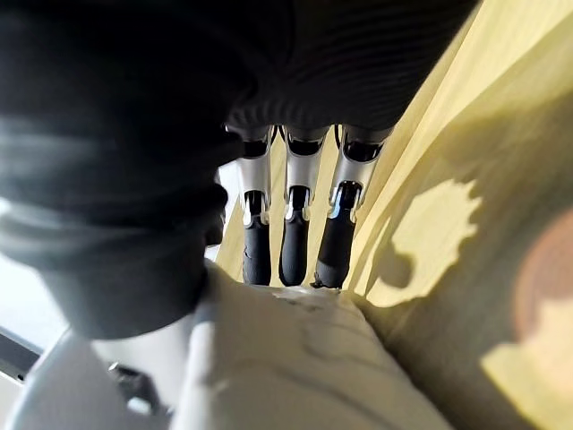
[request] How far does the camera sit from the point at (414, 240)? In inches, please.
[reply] 3.2 inches
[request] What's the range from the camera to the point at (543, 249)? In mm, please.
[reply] 39 millimetres
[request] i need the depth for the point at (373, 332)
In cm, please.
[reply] 6.7 centimetres
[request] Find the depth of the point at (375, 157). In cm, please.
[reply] 9.5 centimetres
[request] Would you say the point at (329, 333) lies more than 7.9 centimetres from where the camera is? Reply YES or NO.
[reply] NO
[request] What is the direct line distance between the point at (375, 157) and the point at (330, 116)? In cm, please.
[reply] 4.1 centimetres
